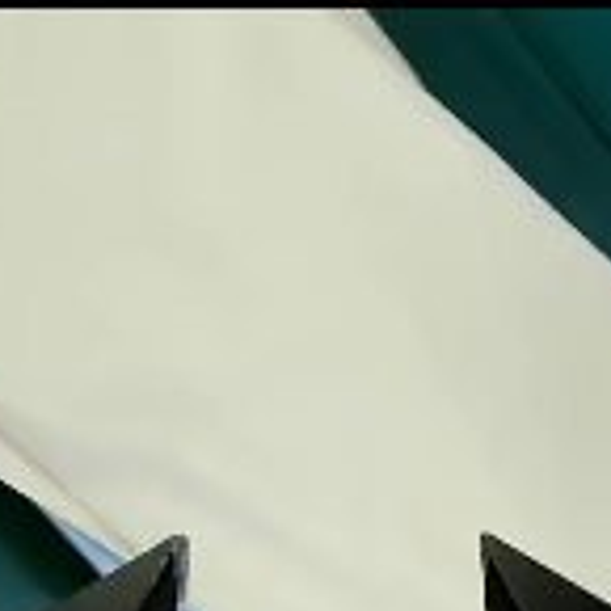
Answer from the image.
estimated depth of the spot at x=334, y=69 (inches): 15
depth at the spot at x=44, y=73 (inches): 15
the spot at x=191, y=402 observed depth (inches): 15
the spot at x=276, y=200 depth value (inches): 15
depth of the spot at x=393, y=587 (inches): 14
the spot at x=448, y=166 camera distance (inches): 15
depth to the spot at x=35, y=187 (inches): 15
